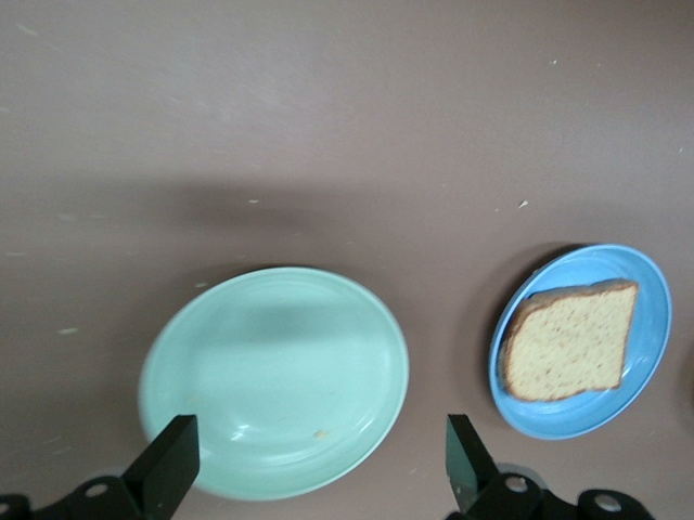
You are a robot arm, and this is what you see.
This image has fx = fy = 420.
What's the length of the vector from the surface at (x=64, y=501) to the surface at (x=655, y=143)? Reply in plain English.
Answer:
The straight-line distance between the surface at (x=64, y=501) and the surface at (x=655, y=143) is 47.8 cm.
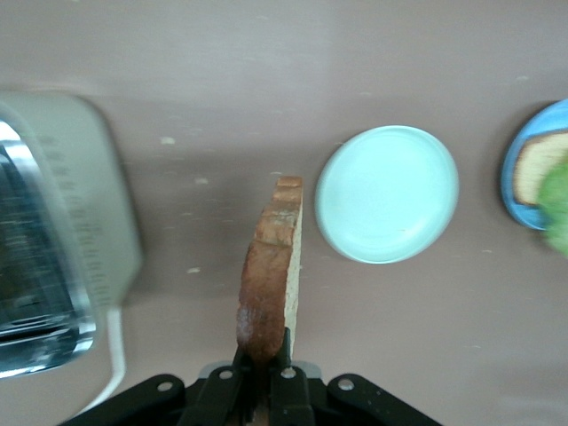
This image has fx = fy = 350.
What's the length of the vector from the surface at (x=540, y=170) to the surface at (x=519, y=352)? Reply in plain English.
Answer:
The straight-line distance between the surface at (x=540, y=170) and the surface at (x=519, y=352) is 35.5 cm.
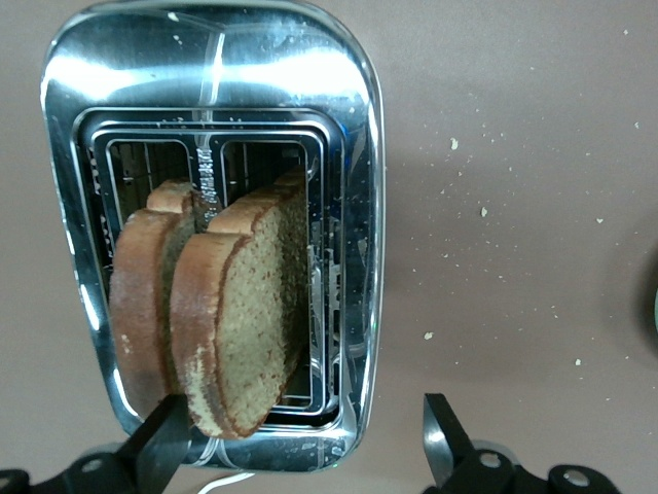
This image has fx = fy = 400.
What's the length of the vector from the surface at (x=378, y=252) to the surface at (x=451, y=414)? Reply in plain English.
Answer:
The straight-line distance between the surface at (x=378, y=252) and the surface at (x=451, y=414) is 7.5 cm.
